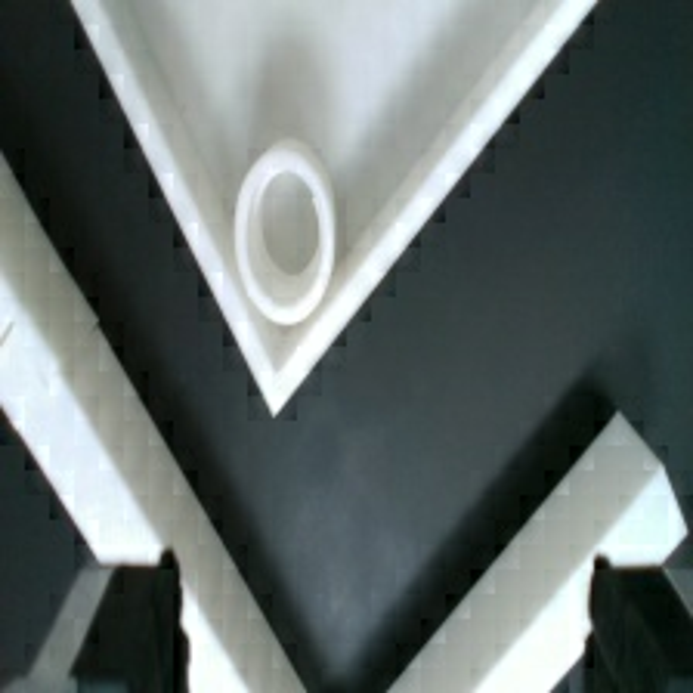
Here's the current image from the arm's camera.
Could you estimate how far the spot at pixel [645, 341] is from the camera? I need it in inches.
~7.9 inches.
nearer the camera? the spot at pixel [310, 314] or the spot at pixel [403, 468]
The spot at pixel [310, 314].
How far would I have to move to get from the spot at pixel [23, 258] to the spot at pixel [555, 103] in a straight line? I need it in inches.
~7.5 inches.
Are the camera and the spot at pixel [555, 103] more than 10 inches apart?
No.
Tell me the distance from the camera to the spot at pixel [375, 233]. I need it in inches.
~6.7 inches.
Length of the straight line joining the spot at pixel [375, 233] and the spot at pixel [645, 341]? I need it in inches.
~4.6 inches.
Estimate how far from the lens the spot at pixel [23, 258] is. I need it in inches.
~6.6 inches.
